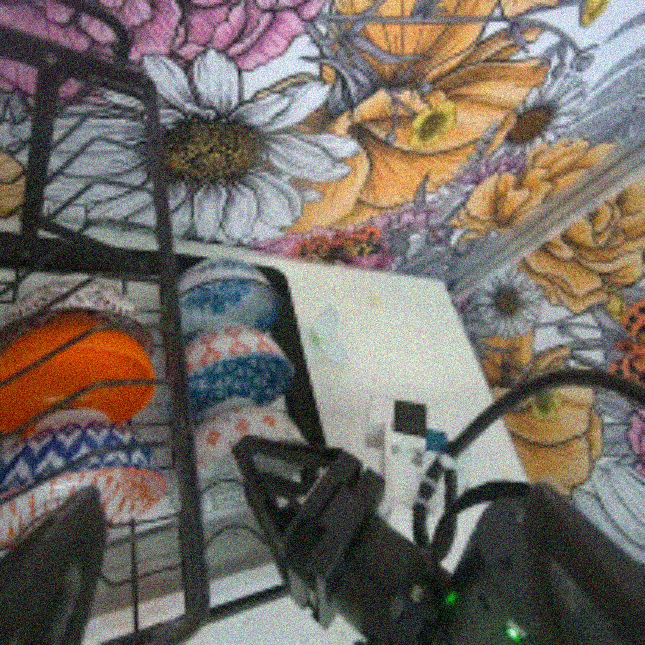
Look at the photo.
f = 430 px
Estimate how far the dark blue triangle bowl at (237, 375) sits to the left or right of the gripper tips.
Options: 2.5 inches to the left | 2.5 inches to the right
2.5 inches to the left
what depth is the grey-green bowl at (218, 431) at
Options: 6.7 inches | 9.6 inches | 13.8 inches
13.8 inches
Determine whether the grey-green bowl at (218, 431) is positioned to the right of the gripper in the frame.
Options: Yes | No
No
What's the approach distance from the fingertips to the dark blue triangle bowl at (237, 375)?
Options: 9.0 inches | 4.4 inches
9.0 inches
